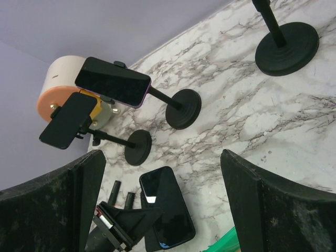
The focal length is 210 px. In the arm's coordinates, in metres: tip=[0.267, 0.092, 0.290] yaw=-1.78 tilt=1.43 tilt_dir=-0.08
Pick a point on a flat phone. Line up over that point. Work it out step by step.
Flat phone: pixel (168, 207)
Spot straight below the gripper: (283, 201)
Offset right in the picture ~ -0.204 m
Offset up in the picture ~ 0.008 m, ignoring height (the point only appears below the landing spot because of the viewpoint)
Picture right, in the arm's axes = (cos(yaw), sin(yaw)) = (cos(-1.78), sin(-1.78)) = (-0.208, -0.978)
Picture up, in the arm's axes = (-sin(yaw), cos(yaw)) = (0.978, -0.208)
Move = offset right * picture right + offset up * picture up = -0.204 * (-0.208, -0.978) + 0.008 * (0.978, -0.208) = (0.050, 0.198) m
Target = tip + move = (0.267, 0.092) + (0.050, 0.198) = (0.317, 0.290) m
Length of the move = sqrt(0.050**2 + 0.198**2) = 0.204 m
Already lined up (within 0.02 m)? 0.204 >= 0.02, so no
